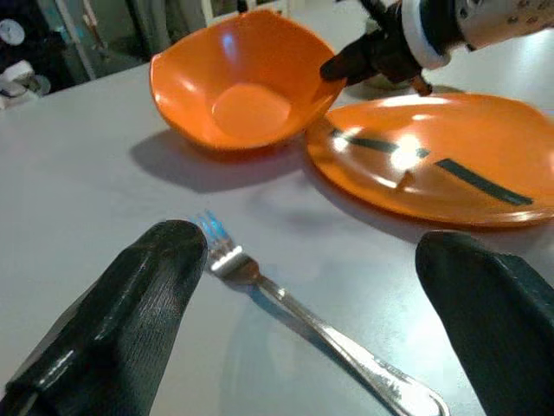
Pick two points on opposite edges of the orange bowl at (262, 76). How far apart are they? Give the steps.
True size ~ 18.7 cm
Edge pixels: (162, 115), (330, 50)
Apparent size = sqrt((330 - 162)**2 + (115 - 50)**2) = 180 px
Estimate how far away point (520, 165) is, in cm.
29.7
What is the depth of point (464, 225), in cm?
25.0
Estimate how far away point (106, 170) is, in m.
0.361
